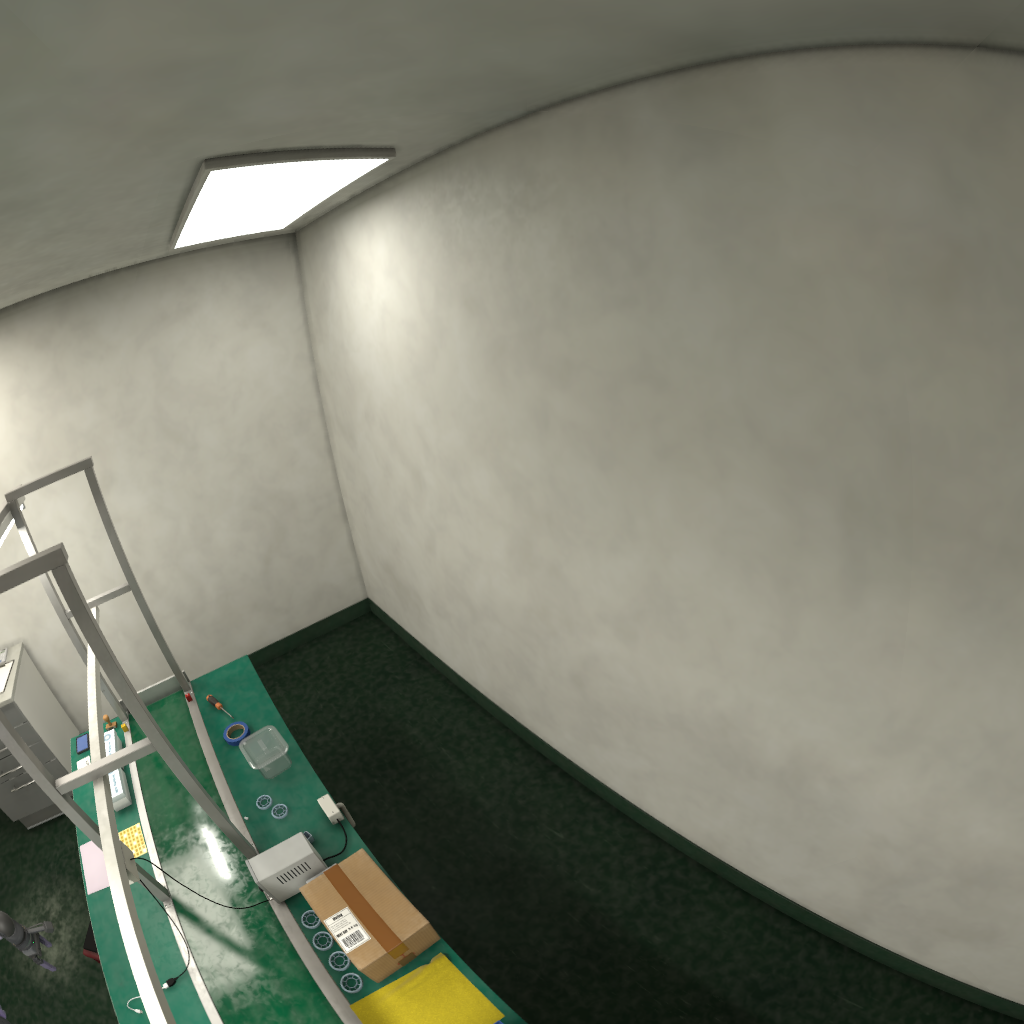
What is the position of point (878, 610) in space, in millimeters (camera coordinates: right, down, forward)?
(833, 224, 939)

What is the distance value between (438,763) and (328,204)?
283.5 cm

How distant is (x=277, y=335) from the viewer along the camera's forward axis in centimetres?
270.8

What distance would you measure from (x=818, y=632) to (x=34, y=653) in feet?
12.51

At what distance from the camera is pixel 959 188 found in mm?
517

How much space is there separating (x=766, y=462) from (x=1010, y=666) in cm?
76.5

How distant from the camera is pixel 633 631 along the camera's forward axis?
1609 millimetres

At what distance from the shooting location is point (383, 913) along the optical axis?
963 millimetres

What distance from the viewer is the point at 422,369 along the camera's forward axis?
6.599 feet

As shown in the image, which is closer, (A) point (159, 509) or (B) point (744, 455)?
(B) point (744, 455)

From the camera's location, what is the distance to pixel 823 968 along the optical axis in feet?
3.74

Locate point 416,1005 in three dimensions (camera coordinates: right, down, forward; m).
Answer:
(-0.236, 1.218, 0.824)

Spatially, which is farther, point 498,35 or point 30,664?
point 30,664

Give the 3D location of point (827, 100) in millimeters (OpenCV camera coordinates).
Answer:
(605, -790, 618)

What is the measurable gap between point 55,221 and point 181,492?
1.90m

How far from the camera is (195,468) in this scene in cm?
259.1

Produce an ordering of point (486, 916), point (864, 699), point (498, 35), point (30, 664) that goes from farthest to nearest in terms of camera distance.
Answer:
point (30, 664)
point (486, 916)
point (864, 699)
point (498, 35)

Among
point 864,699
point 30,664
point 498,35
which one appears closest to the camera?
point 498,35

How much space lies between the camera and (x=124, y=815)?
50.07 inches

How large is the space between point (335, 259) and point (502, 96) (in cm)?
157.7

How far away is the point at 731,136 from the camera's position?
803mm

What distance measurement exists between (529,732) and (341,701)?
120.8cm

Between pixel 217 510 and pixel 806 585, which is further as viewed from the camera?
pixel 217 510
